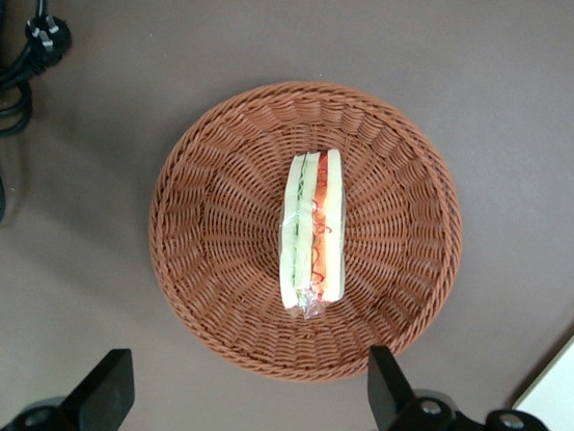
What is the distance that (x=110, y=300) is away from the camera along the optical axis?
18.59 inches

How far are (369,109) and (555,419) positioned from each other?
424 millimetres

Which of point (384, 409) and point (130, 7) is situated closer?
point (384, 409)

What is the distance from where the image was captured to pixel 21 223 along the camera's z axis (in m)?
0.460

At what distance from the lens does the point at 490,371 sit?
451 mm

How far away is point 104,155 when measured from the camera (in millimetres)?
434

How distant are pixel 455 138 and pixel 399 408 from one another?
1.133 ft

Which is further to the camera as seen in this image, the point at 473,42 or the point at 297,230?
the point at 473,42

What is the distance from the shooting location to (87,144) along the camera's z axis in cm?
43.3

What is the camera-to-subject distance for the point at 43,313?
483 millimetres

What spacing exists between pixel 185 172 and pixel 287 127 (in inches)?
4.20

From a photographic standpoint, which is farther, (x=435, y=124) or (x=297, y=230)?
(x=435, y=124)

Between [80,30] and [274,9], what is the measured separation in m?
0.195

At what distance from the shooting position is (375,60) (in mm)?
390

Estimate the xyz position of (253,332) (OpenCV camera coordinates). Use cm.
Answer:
(-3.6, 12.7, 43.5)

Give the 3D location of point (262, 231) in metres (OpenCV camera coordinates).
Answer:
(-0.026, 0.017, 0.430)

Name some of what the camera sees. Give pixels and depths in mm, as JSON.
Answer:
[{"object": "basket", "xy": [208, 226], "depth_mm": 429}]

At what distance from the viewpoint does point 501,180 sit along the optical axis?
40.3 centimetres
